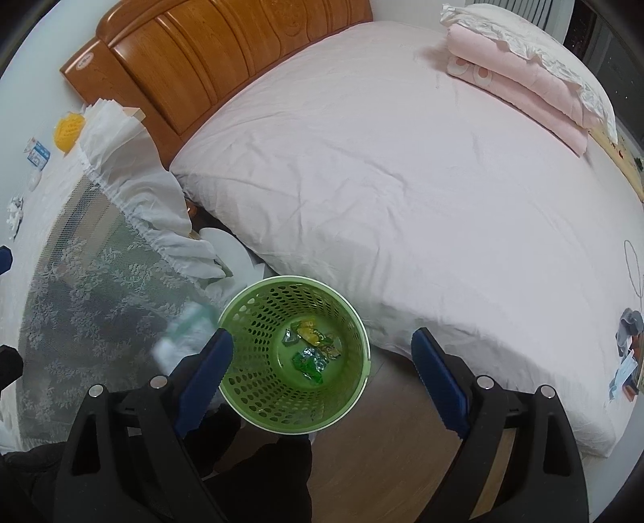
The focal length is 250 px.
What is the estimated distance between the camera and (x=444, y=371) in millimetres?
78

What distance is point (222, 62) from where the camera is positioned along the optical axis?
1.787 ft

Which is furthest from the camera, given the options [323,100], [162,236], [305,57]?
[305,57]

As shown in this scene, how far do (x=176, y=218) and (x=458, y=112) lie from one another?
0.76 meters

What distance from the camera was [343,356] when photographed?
1.942ft

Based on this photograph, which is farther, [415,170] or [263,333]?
[263,333]

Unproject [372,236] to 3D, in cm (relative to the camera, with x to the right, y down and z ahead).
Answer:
(9.3, -5.3, 44.5)

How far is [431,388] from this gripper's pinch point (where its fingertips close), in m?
0.06

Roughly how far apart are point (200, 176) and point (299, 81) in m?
0.46

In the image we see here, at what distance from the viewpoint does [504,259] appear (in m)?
0.39

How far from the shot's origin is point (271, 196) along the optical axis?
50.4 centimetres

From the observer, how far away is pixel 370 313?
1.434ft

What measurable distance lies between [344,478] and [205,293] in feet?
2.95

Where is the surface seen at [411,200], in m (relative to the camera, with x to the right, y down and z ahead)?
(0.181, -0.129, 0.462)

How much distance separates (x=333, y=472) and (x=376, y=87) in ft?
4.50

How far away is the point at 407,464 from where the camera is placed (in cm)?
70.4

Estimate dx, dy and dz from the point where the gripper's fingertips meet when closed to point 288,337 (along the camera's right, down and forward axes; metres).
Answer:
(-0.083, 0.150, 0.488)

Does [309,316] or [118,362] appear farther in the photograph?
[309,316]

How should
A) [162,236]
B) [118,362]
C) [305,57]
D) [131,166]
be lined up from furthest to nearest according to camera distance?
[305,57], [118,362], [162,236], [131,166]

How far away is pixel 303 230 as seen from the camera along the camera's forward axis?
0.47m

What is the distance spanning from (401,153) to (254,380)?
23.32 inches

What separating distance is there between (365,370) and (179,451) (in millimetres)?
341

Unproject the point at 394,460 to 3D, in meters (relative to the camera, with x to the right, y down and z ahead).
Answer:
(0.288, 0.761, 0.718)

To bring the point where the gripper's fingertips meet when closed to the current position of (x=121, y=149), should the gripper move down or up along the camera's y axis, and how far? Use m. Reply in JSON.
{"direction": "up", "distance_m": 0.170}

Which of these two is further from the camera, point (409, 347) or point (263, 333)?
point (263, 333)

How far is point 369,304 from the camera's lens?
43.0cm

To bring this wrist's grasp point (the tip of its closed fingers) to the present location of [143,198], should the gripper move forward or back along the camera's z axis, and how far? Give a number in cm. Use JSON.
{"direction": "forward", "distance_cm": 12.3}
